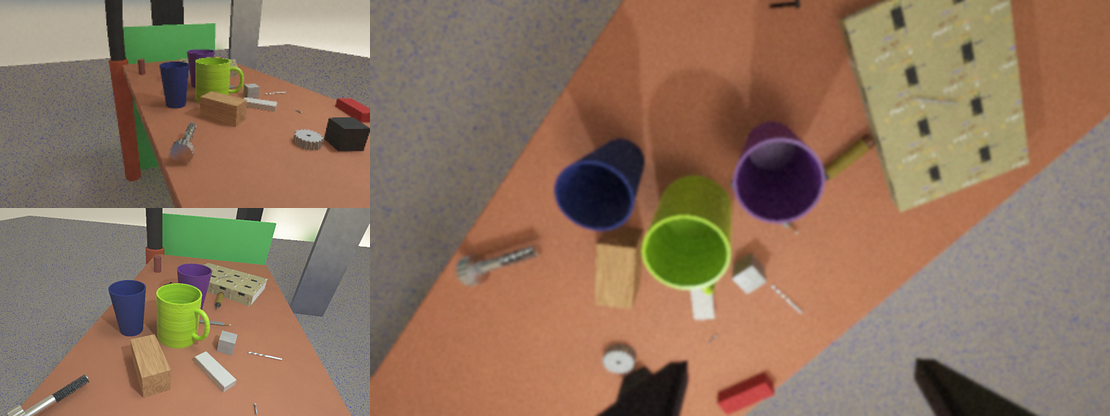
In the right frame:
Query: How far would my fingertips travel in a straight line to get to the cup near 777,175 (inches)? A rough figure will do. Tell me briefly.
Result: Distance from the fingertips to the cup near 777,175: 16 inches.
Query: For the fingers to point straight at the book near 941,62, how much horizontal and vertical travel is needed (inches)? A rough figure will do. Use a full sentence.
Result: Pointing the fingers straight at the book near 941,62 calls for a shift of 7 inches to the right and 4 inches up.
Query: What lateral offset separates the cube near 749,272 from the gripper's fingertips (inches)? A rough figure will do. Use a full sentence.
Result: The TCP must translate sideways to align with the cube near 749,272, by 1 inch to the left.
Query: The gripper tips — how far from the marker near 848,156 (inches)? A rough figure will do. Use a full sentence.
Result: The marker near 848,156 lies roughly 16 inches from the fingertips.
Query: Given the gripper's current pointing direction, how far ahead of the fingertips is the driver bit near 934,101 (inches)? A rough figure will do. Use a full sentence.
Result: The approach-axis offset between the TCP and the driver bit near 934,101 is 14 inches.
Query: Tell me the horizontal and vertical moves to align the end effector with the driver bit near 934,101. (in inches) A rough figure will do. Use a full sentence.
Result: Before approaching the driver bit near 934,101, the arm must first move 7 inches to the right and 3 inches up.
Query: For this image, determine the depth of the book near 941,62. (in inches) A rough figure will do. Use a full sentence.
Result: From the viewpoint of this photo, the book near 941,62 is 17 inches away.
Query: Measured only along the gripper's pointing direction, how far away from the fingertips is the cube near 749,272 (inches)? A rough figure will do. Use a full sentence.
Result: The fingertips would come level with the cube near 749,272 after a forward move of 16 inches.
